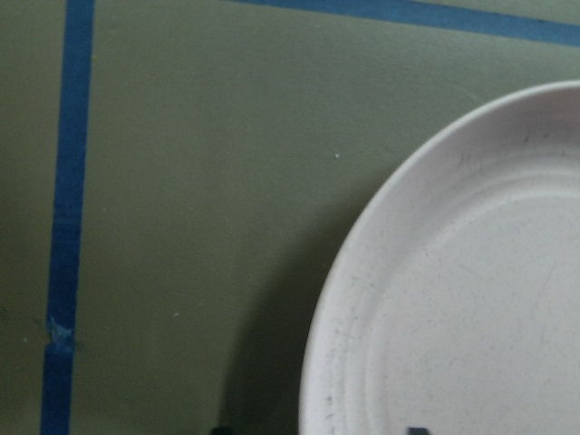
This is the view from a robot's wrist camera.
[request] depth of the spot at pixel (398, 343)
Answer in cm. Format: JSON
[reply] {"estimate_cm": 16.3}
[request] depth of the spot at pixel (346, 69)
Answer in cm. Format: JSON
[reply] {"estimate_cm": 17.1}
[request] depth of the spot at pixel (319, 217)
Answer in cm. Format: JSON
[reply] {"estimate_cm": 16.9}
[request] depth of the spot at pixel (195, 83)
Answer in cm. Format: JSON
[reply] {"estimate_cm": 16.1}
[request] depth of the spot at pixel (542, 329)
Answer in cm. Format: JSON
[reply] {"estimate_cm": 17.4}
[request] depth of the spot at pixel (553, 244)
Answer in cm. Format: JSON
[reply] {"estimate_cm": 17.6}
